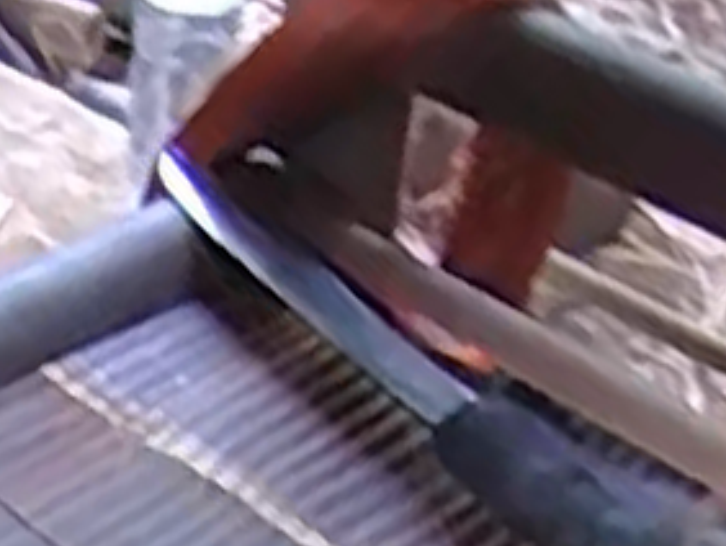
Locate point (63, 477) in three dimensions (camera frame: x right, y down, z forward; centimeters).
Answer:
(-11.9, 8.1, 71.8)

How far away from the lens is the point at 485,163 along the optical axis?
95.7 centimetres

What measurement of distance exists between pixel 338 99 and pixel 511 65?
101 millimetres

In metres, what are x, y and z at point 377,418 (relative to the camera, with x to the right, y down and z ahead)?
(0.006, 0.062, 0.774)

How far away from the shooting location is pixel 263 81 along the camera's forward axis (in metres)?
0.91

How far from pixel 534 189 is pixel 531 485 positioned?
27.1 centimetres

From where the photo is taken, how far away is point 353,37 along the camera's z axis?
869 mm

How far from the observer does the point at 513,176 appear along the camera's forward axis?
3.150 feet

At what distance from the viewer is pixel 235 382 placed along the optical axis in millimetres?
805

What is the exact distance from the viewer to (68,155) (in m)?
1.55

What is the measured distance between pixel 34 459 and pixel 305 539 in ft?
0.37

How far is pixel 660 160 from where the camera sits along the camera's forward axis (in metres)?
0.79

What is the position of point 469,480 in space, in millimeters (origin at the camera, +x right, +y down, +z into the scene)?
(43, 84, 745)

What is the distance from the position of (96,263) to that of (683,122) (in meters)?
0.27

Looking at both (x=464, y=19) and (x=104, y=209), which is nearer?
(x=464, y=19)

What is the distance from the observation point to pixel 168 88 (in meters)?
1.38

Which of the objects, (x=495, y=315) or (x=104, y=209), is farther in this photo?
(x=104, y=209)

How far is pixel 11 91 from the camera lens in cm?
161.7

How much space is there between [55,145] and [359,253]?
748 millimetres

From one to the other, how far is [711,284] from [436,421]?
128.0cm
